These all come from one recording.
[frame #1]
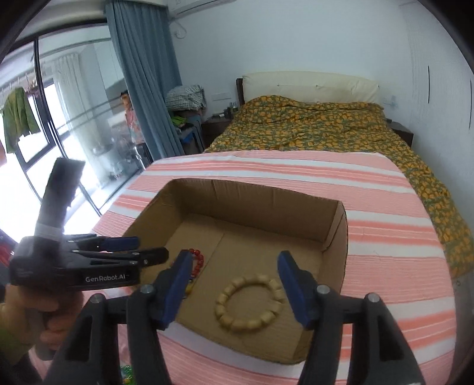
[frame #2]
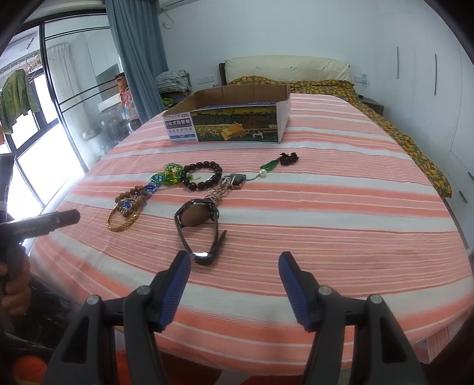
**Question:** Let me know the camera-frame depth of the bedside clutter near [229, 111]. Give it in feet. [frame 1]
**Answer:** 7.3 feet

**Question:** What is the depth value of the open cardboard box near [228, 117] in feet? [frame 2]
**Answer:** 1.2 feet

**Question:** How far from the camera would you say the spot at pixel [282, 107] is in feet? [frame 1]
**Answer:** 5.4 feet

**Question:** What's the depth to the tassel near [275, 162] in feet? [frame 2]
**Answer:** 1.0 feet

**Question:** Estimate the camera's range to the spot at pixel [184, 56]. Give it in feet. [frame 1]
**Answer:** 5.9 feet

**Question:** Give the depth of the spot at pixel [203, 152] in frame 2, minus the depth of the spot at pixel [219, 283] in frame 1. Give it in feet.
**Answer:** 0.4 feet

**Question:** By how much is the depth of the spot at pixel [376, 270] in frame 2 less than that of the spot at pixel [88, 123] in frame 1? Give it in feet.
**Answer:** 6.1 feet

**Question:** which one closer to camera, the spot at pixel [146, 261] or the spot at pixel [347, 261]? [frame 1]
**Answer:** the spot at pixel [146, 261]

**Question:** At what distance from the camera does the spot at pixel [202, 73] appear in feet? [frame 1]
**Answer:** 6.4 feet

